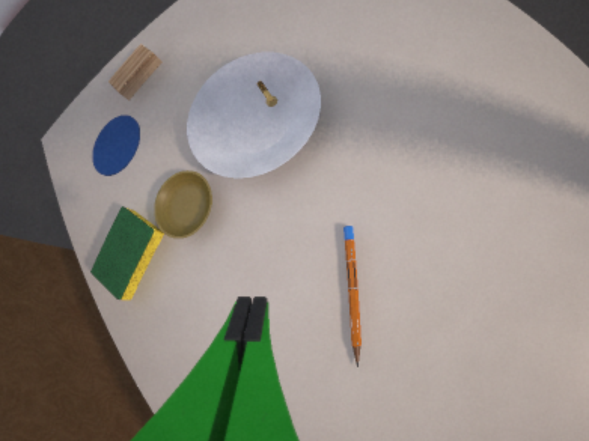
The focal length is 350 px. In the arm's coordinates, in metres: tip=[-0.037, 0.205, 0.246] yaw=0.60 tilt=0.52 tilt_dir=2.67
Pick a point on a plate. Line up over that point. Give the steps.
Plate: at (244, 116)
Going straight down, the gripper lands at: (338, 302)
Error right in the image ≈ -0.110 m
Error up in the image ≈ 0.227 m
Image right, in the arm's axes = (cos(yaw), sin(yaw)) = (cos(0.60), sin(0.60)) = (0.825, 0.565)
Image up, in the arm's axes = (-sin(yaw), cos(yaw)) = (-0.565, 0.825)
Move = error right × image right + error up × image up = -0.110 × (0.825, 0.565) + 0.227 × (-0.565, 0.825) = (-0.219, 0.125) m
Goal = tip + move = (-0.037, 0.205) + (-0.219, 0.125) = (-0.256, 0.330) m
Distance to move = √((-0.219)² + 0.125²) = 0.252 m
Lined up before moving (within 0.02 m)? 0.252 ≥ 0.02, so no
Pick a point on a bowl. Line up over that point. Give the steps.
Bowl: at (183, 203)
Going straight down, the gripper lands at: (338, 302)
Error right in the image ≈ -0.191 m
Error up in the image ≈ 0.119 m
Image right, in the arm's axes = (cos(yaw), sin(yaw)) = (cos(0.60), sin(0.60)) = (0.825, 0.565)
Image up, in the arm's axes = (-sin(yaw), cos(yaw)) = (-0.565, 0.825)
Move = error right × image right + error up × image up = -0.191 × (0.825, 0.565) + 0.119 × (-0.565, 0.825) = (-0.225, -0.010) m
Goal = tip + move = (-0.037, 0.205) + (-0.225, -0.010) = (-0.262, 0.195) m
Distance to move = √((-0.225)² + (-0.010)²) = 0.225 m
Lined up before moving (within 0.02 m)? 0.225 ≥ 0.02, so no
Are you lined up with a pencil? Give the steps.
Pencil: at (353, 291)
Going straight down, the gripper lands at: (338, 302)
Error right in the image ≈ 0.017 m
Error up in the image ≈ 0.012 m
Image right, in the arm's axes = (cos(yaw), sin(yaw)) = (cos(0.60), sin(0.60)) = (0.825, 0.565)
Image up, in the arm's axes = (-sin(yaw), cos(yaw)) = (-0.565, 0.825)
Move = error right × image right + error up × image up = 0.017 × (0.825, 0.565) + 0.012 × (-0.565, 0.825) = (0.007, 0.020) m
Goal = tip + move = (-0.037, 0.205) + (0.007, 0.020) = (-0.030, 0.225) m
Distance to move = √(0.007² + 0.020²) = 0.021 m
Lined up (within 0.02 m)? 0.021 ≥ 0.02, so no
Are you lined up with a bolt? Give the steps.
Bolt: at (267, 95)
Going straight down, the gripper lands at: (338, 302)
Error right in the image ≈ -0.077 m
Error up in the image ≈ 0.245 m
Image right, in the arm's axes = (cos(yaw), sin(yaw)) = (cos(0.60), sin(0.60)) = (0.825, 0.565)
Image up, in the arm's axes = (-sin(yaw), cos(yaw)) = (-0.565, 0.825)
Move = error right × image right + error up × image up = -0.077 × (0.825, 0.565) + 0.245 × (-0.565, 0.825) = (-0.202, 0.159) m
Goal = tip + move = (-0.037, 0.205) + (-0.202, 0.159) = (-0.239, 0.364) m
Distance to move = √((-0.202)² + 0.159²) = 0.257 m
Lined up (within 0.02 m)? 0.257 ≥ 0.02, so no
